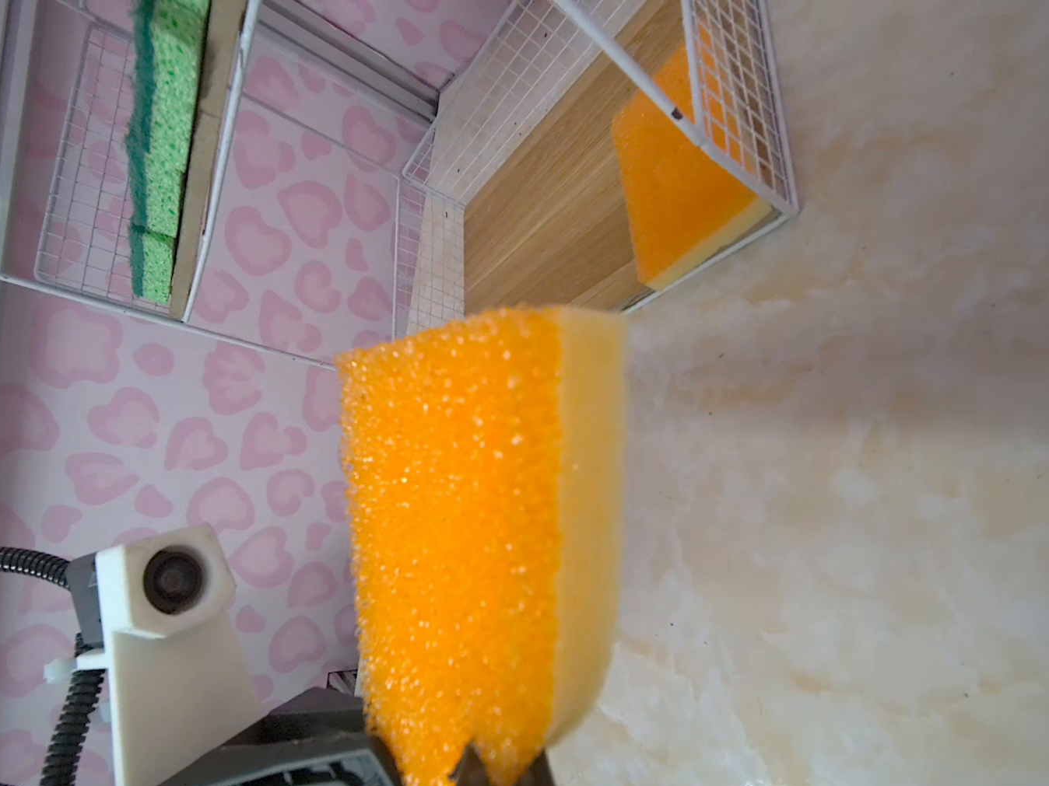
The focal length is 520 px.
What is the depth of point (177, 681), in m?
0.179
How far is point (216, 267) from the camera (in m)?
0.602
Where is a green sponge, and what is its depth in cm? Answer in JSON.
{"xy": [169, 33], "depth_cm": 17.1}
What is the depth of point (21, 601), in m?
0.532
